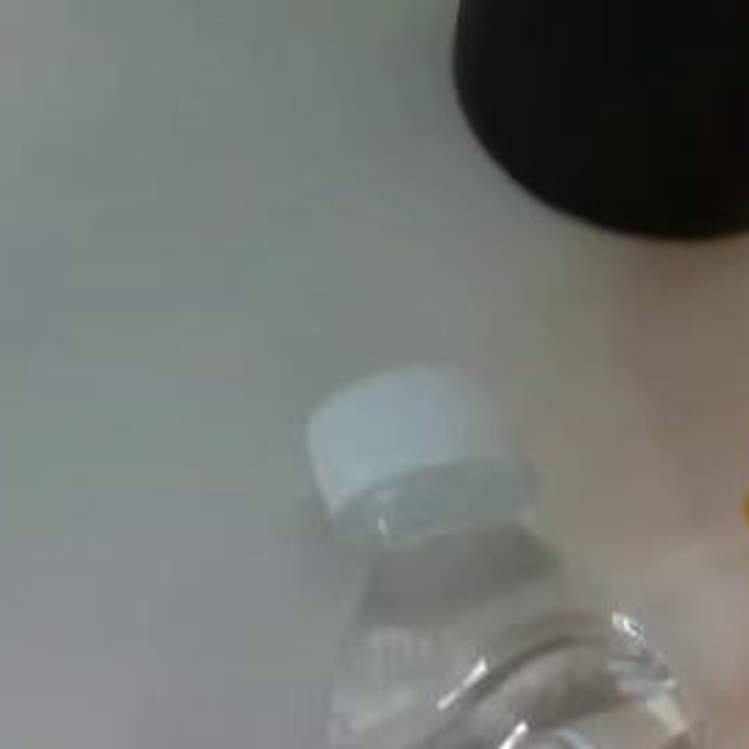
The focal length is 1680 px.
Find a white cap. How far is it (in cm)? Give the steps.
Position in the image: (421, 416)
Opposite edges: (311, 457), (492, 402)
Size in pixels = sqrt((492 - 311)^2 + (457 - 402)^2) = 189 px
Real size: about 3.0 cm
Depth = focal length * real size / size in pixels = 1680 * 3.0 / 189 = 26.7 cm
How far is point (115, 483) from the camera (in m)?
0.29
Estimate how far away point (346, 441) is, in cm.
25.9
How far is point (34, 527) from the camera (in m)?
0.28
